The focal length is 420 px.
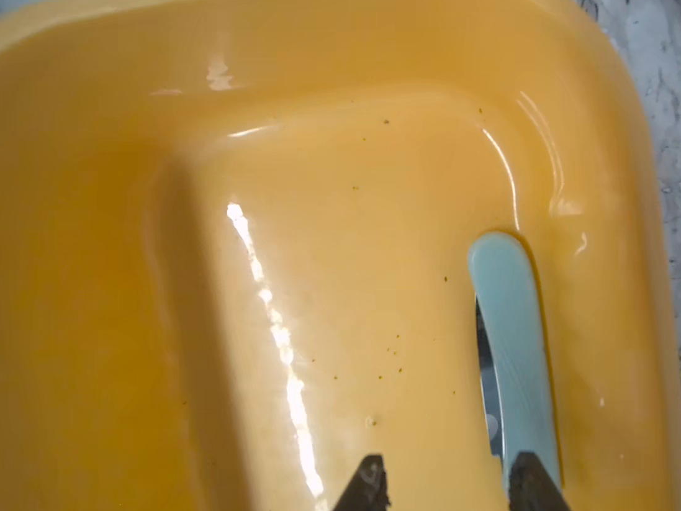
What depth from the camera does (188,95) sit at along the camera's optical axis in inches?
5.55

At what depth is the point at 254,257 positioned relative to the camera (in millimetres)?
159

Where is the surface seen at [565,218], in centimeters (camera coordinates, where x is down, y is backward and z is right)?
(-1.1, -12.2, 7.2)

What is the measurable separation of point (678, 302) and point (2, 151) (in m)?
0.214

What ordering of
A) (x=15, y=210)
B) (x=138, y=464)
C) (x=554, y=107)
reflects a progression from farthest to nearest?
(x=138, y=464)
(x=15, y=210)
(x=554, y=107)

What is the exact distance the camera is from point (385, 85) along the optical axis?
0.143 metres

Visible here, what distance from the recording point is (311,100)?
148 mm

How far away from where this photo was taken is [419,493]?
0.159 m

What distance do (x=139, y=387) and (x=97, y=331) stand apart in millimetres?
23

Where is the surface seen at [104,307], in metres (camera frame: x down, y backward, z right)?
(0.015, -0.149, -0.069)

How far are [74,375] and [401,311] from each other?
0.097m

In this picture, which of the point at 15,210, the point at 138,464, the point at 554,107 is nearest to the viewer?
the point at 554,107

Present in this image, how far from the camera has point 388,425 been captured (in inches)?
6.23

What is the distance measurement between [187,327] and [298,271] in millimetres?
42

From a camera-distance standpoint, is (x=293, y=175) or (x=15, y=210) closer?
(x=15, y=210)

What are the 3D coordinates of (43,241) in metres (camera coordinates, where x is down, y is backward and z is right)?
(-0.004, -0.135, -0.077)

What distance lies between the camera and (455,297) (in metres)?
0.149

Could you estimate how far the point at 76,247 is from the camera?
14.3 centimetres

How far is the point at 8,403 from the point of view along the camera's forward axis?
0.125 metres

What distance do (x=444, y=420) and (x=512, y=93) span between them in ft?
0.366

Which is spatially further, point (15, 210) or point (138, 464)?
point (138, 464)

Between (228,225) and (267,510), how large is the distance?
0.099 metres

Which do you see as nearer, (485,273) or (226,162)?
(485,273)
